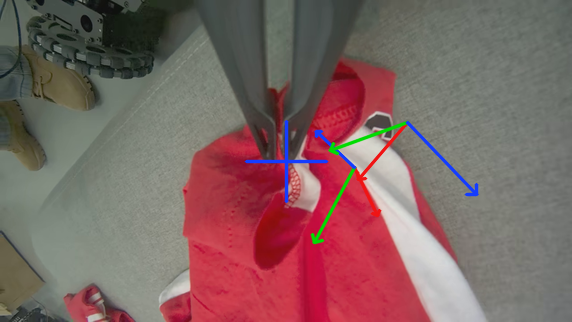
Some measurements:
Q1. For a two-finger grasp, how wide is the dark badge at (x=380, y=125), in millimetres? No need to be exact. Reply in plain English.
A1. The span of the dark badge at (x=380, y=125) from edge to edge is 13 millimetres.

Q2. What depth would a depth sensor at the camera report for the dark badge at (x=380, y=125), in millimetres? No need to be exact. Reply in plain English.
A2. The dark badge at (x=380, y=125) has a depth from the camera of 101 millimetres.

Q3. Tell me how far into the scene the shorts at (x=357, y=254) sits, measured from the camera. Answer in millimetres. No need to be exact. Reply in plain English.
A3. Along the camera's viewing axis, the shorts at (x=357, y=254) is 113 millimetres out.

